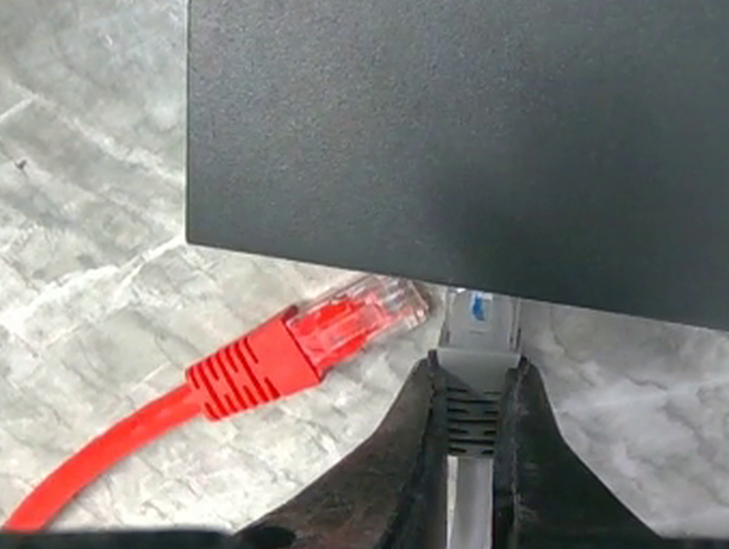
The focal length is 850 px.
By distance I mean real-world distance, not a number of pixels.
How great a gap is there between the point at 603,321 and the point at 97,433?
10.1 cm

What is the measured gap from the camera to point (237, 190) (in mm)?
129

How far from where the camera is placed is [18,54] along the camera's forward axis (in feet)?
0.49

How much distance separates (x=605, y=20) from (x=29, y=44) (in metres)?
0.10

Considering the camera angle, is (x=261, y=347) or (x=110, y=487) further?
(x=110, y=487)

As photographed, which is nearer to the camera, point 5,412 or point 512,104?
point 512,104

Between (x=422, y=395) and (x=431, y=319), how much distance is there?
30mm

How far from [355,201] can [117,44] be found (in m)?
0.05

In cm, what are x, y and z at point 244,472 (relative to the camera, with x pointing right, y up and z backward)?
(-2.3, -3.9, -17.2)

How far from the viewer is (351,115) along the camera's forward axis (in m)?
0.12

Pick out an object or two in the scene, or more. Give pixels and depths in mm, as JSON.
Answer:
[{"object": "loose red plug", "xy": [310, 347], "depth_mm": 151}, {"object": "grey plug", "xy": [476, 326], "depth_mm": 139}]

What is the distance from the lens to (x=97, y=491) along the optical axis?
18.1 cm

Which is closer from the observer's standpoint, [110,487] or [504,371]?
[504,371]

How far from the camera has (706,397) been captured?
145 mm

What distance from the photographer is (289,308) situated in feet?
0.51

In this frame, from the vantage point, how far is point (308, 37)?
11.9 cm

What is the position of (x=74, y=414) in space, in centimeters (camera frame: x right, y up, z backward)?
(-5.5, -2.7, -17.5)

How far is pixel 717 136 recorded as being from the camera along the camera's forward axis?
109mm
